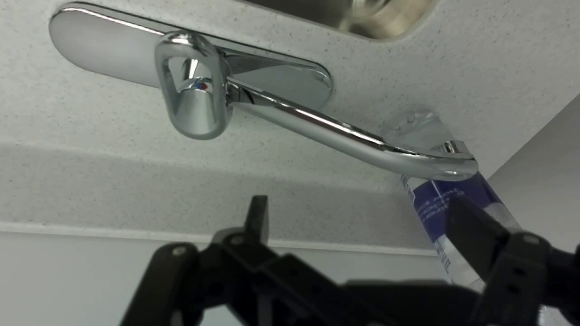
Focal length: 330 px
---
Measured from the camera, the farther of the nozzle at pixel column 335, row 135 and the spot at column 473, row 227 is the nozzle at pixel column 335, row 135.
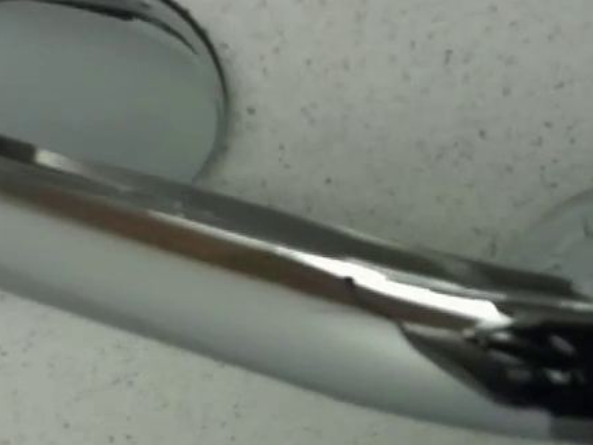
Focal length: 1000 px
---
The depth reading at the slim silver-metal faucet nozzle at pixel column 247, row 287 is 0.13 m.
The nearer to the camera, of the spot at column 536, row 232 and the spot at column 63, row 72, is the spot at column 63, row 72.
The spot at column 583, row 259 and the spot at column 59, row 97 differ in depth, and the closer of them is the spot at column 59, row 97.
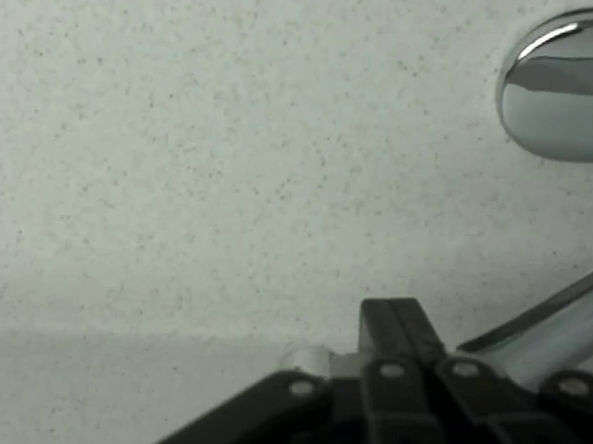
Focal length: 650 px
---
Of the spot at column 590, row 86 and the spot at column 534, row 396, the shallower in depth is the spot at column 534, row 396.
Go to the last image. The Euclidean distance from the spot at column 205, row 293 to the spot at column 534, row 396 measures 0.24 m.
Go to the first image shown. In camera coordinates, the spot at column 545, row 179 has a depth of 0.52 m.
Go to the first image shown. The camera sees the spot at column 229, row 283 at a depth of 0.12 m.
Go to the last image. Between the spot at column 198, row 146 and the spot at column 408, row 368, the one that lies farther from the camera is the spot at column 198, row 146.
